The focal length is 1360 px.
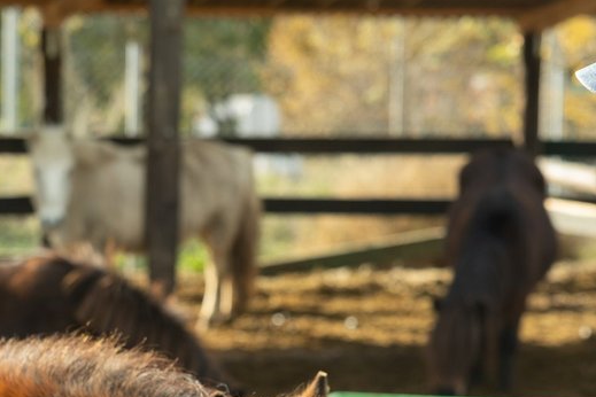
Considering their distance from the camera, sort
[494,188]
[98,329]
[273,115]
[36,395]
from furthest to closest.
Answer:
[273,115] > [494,188] > [98,329] > [36,395]

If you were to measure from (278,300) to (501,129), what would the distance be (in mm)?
9346

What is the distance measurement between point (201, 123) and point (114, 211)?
10.6 metres

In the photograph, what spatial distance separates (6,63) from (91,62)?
5.80 m

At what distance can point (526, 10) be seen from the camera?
43.4ft

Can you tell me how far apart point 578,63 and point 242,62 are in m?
5.52

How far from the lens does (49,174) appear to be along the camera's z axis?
37.0 feet

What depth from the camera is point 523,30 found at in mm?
13554

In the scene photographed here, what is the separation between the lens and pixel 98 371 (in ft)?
9.54

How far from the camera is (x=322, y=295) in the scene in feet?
43.0

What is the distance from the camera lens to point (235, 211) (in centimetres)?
1217

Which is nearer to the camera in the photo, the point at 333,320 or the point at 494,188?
the point at 494,188

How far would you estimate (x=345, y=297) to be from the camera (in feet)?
42.6

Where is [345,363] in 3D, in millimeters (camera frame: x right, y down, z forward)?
(345, 1205, 9890)

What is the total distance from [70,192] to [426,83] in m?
11.4

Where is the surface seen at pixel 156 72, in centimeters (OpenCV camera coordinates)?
(-93, -82, 903)

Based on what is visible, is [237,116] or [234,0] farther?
[237,116]

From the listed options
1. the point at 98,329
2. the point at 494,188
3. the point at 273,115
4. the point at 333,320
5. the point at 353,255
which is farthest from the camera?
the point at 273,115

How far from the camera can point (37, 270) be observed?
679 centimetres

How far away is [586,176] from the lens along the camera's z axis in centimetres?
1320

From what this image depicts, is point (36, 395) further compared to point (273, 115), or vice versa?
point (273, 115)

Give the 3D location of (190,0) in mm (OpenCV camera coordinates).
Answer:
(-992, -1815, 12675)

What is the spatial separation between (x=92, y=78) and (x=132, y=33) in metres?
0.98
